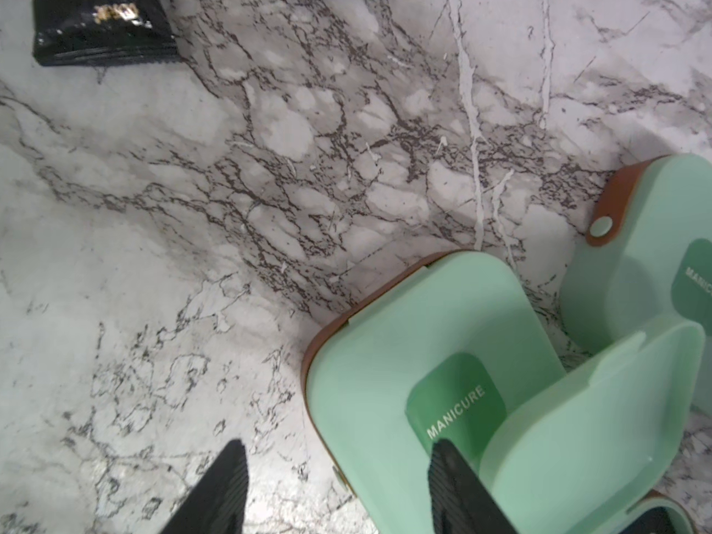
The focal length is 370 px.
closer to camera: point [703, 85] or point [519, 40]?

point [519, 40]

Estimate the true distance between point [485, 257] and point [601, 484]. (in centimetres) Number only.

11.3

what is distance of point [523, 521] to the camera
(in centimetres) Number only.

16.1

How far away does point [601, 484] sit from the point where this was shot (centimetres)? Number only.

18.1

Next, the distance between point [519, 40] and point [528, 304]. (in centimetres) Number only.

13.2

